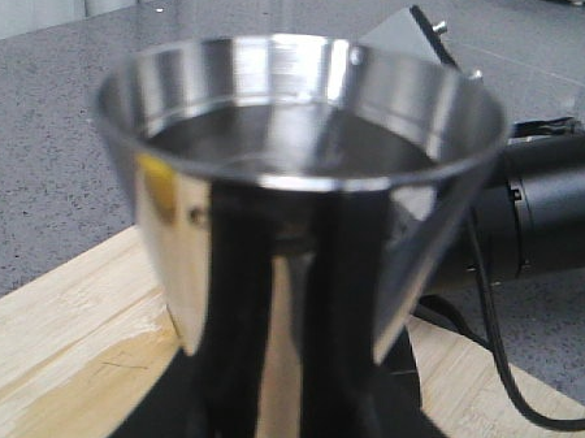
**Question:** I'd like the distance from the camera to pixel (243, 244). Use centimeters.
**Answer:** 6.4 cm

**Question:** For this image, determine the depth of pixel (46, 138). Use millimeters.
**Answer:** 460 mm

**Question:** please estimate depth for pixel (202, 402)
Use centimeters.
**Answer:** 8.4 cm

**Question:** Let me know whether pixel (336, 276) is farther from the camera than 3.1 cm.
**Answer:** yes

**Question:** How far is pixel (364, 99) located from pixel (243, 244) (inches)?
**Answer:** 2.3 in

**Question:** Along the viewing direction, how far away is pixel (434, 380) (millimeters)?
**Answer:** 300 mm

